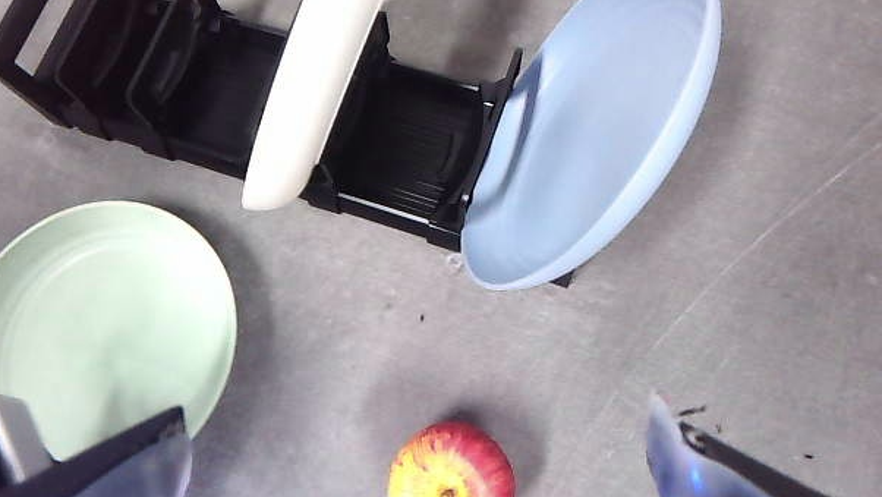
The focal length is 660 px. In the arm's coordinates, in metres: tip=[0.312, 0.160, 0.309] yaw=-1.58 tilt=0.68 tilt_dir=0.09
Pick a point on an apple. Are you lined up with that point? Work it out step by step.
Apple: at (450, 490)
Going straight down, the gripper lands at: (452, 475)
Error right in the image ≈ -0.002 m
Error up in the image ≈ -0.008 m
Image right, in the arm's axes = (cos(yaw), sin(yaw)) = (cos(-1.58), sin(-1.58)) = (-0.009, -1.000)
Image up, in the arm's axes = (-sin(yaw), cos(yaw)) = (1.000, -0.009)
Move = error right · image right + error up · image up = -0.002 · (-0.009, -1.000) + (-0.008) · (1.000, -0.009) = (-0.008, 0.002) m
New position = tip + move = (0.312, 0.160) + (-0.008, 0.002) = (0.304, 0.162) m
Length of the move = √((-0.008)² + 0.002²) = 0.008 m
Lined up (within 0.02 m)? 0.008 < 0.02, so yes
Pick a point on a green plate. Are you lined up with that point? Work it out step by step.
Green plate: at (98, 321)
Going straight down, the gripper lands at: (452, 475)
Error right in the image ≈ -0.245 m
Error up in the image ≈ 0.103 m
Image right, in the arm's axes = (cos(yaw), sin(yaw)) = (cos(-1.58), sin(-1.58)) = (-0.009, -1.000)
Image up, in the arm's axes = (-sin(yaw), cos(yaw)) = (1.000, -0.009)
Move = error right · image right + error up · image up = -0.245 · (-0.009, -1.000) + 0.103 · (1.000, -0.009) = (0.105, 0.244) m
New position = tip + move = (0.312, 0.160) + (0.105, 0.244) = (0.417, 0.404) m
Length of the move = √(0.105² + 0.244²) = 0.266 m
Lined up (within 0.02 m)? 0.266 ≥ 0.02, so no
